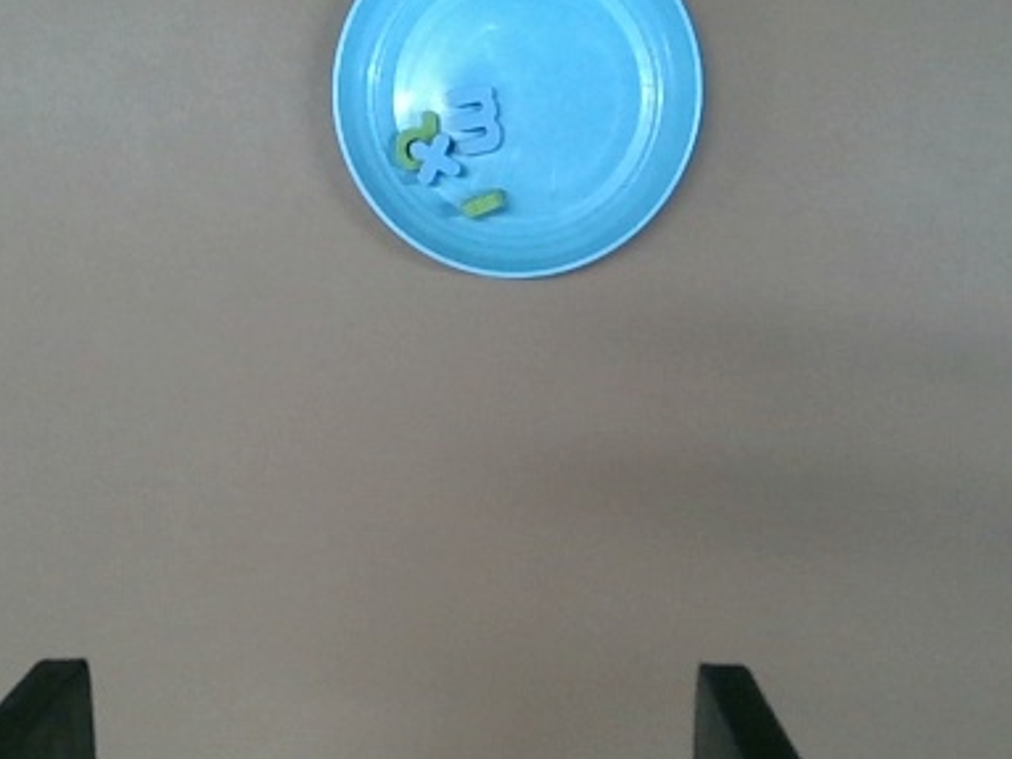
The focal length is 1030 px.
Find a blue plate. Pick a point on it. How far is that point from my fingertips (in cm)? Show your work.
Where the fingertips would meet: pixel (393, 721), depth: about 16.4 cm
Blue plate: pixel (516, 78), depth: about 57.4 cm
Ahead = object depth - fingertip depth = 57.4 - 16.4 = 41.0 cm
Right of the fingertips: about 4.3 cm
Down from the fingertips: about -20.6 cm
Total distance = sqrt(ahead^2 + right^2 + down^2) = sqrt(41.0^2 + 4.3^2 + (-20.6)^2) = 46.1 cm
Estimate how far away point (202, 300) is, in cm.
59.9
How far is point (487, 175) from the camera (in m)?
0.581
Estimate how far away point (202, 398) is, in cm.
60.7
